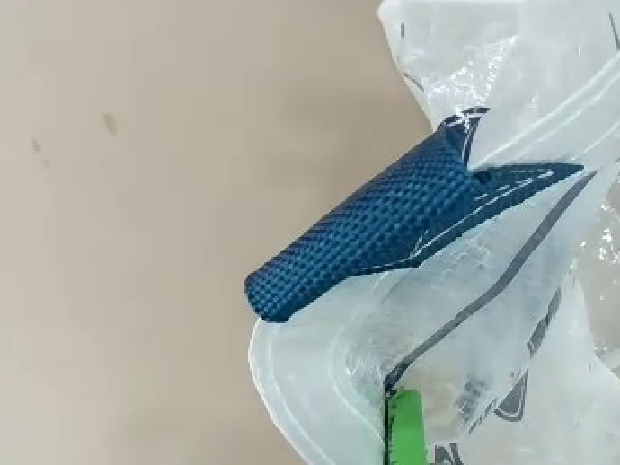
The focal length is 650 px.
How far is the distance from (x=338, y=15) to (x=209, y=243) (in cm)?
14.9

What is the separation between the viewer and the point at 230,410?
40.1cm

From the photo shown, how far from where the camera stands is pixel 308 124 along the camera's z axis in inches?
14.02

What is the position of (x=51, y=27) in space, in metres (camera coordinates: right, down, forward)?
(-0.167, -0.130, 0.381)

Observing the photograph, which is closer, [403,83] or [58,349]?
[403,83]

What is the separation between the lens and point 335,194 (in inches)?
14.15

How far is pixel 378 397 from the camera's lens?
13.2cm

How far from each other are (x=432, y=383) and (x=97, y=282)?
30.5 cm

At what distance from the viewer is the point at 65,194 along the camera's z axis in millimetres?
399

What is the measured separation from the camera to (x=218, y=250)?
382mm

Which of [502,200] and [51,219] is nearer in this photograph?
[502,200]

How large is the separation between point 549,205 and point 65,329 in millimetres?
370

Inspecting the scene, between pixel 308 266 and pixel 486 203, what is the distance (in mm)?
35

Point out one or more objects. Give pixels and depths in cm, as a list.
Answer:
- navy strap (381, 221): 11.7 cm

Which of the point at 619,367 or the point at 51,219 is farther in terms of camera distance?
the point at 51,219

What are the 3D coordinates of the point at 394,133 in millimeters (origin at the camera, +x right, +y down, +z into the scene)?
(44, -53, 346)

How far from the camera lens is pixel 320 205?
0.363m

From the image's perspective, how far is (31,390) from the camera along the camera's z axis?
1.435 feet
